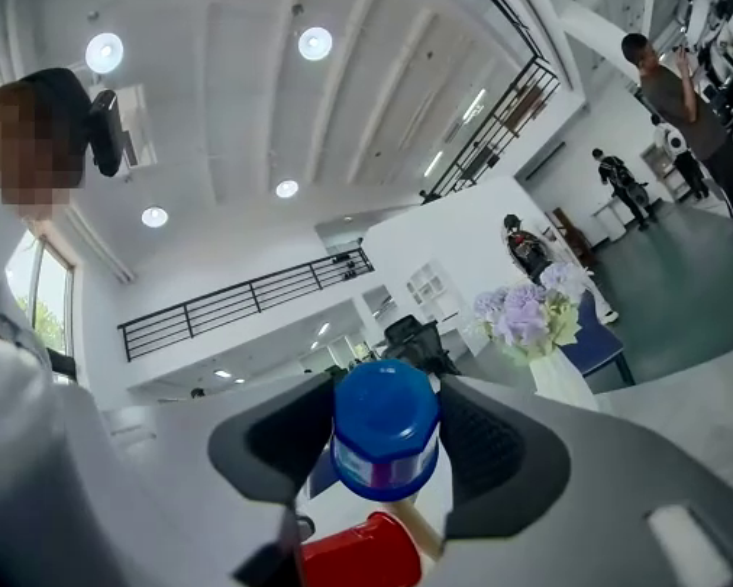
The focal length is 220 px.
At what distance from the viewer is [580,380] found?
0.211 meters

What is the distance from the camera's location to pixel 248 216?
5.563 metres

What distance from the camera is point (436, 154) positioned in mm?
6950

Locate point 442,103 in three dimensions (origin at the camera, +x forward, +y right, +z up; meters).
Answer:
(5.054, 2.253, 5.830)

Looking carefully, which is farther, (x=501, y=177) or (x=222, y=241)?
(x=222, y=241)

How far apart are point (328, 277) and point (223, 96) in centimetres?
484.0

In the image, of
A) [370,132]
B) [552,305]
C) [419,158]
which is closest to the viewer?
[552,305]

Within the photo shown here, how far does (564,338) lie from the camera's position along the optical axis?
21.0cm

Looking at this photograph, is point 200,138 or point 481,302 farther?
point 200,138

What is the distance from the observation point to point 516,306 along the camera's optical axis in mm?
250

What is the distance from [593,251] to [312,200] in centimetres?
743.0

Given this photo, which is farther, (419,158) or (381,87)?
(419,158)

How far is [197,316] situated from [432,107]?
8.436 metres

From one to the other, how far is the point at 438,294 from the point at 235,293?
4486 mm

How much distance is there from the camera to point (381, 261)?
216.31 inches

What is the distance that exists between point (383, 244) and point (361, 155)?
325.1 cm

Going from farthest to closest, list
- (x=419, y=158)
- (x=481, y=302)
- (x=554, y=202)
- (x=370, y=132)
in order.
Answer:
(x=419, y=158) > (x=370, y=132) > (x=554, y=202) > (x=481, y=302)

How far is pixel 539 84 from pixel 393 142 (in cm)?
458.3

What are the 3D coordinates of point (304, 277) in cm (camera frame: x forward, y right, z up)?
(550.8, -156.6, 38.8)

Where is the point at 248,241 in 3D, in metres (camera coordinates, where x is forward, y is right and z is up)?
(5.344, -3.111, 1.300)

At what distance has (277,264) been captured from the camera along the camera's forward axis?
540.6cm

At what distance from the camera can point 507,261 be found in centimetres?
291.7

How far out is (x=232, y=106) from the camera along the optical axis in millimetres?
3323
